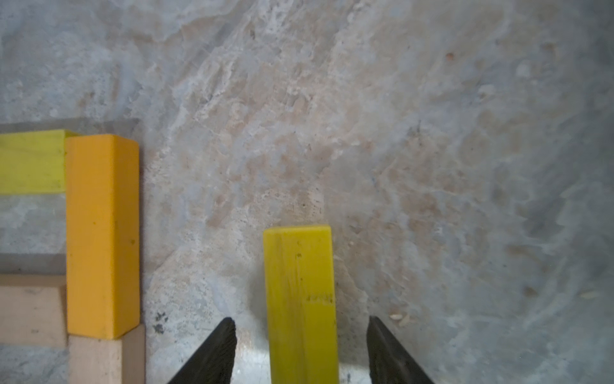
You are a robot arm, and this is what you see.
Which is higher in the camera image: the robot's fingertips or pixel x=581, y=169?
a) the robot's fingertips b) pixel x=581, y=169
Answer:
b
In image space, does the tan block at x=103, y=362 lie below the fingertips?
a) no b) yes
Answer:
b
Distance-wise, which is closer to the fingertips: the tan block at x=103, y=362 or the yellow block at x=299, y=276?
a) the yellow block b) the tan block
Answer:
a
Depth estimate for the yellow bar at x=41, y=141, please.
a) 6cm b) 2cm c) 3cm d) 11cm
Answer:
d
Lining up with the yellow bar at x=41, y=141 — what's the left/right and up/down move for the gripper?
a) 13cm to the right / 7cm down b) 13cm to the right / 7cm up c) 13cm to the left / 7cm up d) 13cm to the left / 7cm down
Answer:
c
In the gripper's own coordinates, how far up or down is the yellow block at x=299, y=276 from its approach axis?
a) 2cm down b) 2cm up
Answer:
b
